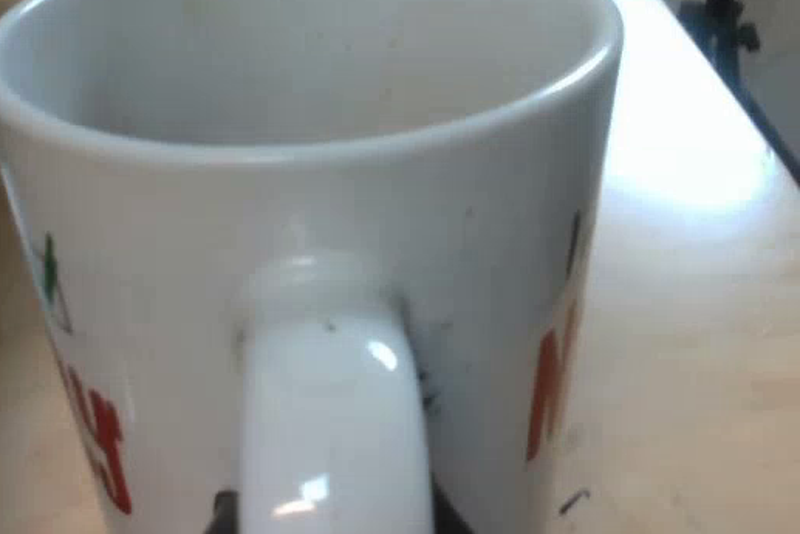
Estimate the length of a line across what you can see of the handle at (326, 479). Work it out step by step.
Physical size ≈ 1.8 cm
Opposite edges: (242, 479), (429, 479)
Size in pixels = 429 - 242 = 187 px
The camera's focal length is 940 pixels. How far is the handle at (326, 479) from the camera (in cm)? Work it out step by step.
Distance from the camera = focal length · physical size / size in pixels = 940 · 1.8 / 187 = 9.0 cm
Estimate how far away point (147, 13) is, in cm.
15.5
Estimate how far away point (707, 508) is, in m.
0.23
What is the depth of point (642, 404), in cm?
25.3
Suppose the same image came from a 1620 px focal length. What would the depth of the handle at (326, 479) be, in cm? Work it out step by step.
Distance from the camera = focal length · physical size / size in pixels = 1620 · 1.8 / 187 = 15.6 cm
